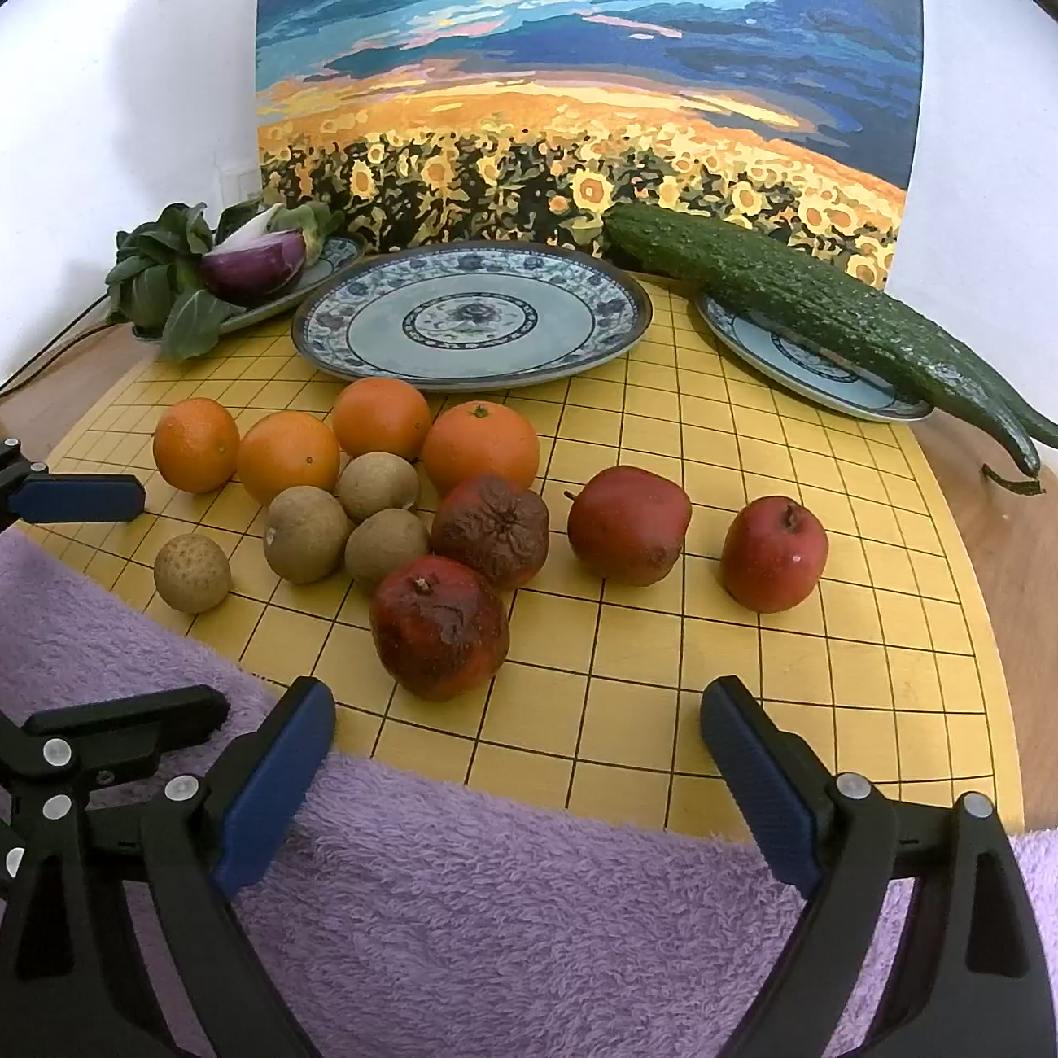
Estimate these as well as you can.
Input: Which way must the yellow grid board located at (x=885, y=670) move to reach the blue-patterned plate located at (x=443, y=317), left or right?
Output: left
Input: Is the width of the round brown fruit located at (x=438, y=618) over 1 cm?
Output: yes
Input: In this image, would the sunflower painting be right or left of the yellow grid board located at (x=885, y=670)?
Output: left
Input: Horizontally in the photo, is the path from the round brown fruit located at (x=438, y=618) to the yellow grid board located at (x=885, y=670) to the right or to the left?
Output: right
Input: The round brown fruit located at (x=438, y=618) stays put while the sunflower painting is moved to it. Is that move closer to the camera or farther from the camera?
Output: closer
Input: Hey, can you tell me whether the sunflower painting is closer to the camera or farther from it than the yellow grid board located at (x=885, y=670)?
Output: farther
Input: Toward the blue-patterned plate located at (x=443, y=317): does the yellow grid board located at (x=885, y=670) go closer to the camera or farther from the camera?
Output: farther
